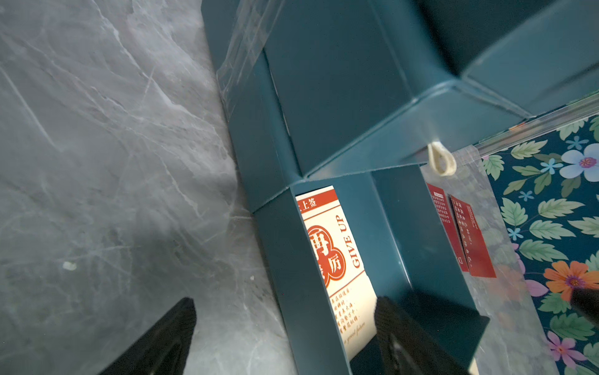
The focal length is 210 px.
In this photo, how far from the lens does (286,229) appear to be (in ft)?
0.461

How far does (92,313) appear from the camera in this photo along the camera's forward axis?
11.3 cm

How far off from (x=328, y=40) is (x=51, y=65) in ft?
0.604

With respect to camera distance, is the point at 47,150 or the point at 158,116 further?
the point at 158,116

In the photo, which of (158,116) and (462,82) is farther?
(158,116)

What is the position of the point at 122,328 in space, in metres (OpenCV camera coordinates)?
(-0.095, 0.074, 0.118)

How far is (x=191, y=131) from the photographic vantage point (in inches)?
6.92

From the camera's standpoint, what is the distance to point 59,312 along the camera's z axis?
10.8 cm

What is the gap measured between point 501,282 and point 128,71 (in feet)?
2.222

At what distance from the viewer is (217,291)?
0.148 metres

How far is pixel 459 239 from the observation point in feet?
1.254

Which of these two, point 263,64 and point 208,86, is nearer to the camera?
point 263,64

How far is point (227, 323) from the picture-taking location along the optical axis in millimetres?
145

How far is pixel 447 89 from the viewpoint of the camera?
0.213 feet

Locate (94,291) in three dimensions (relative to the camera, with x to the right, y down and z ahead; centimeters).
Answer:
(-11.0, 5.4, 11.7)

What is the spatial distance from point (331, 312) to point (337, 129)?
0.314ft

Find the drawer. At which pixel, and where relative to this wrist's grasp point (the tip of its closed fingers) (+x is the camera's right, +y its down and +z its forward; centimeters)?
(398,227), offset (13.5, -0.6, 16.4)

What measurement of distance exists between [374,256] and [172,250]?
20.6cm
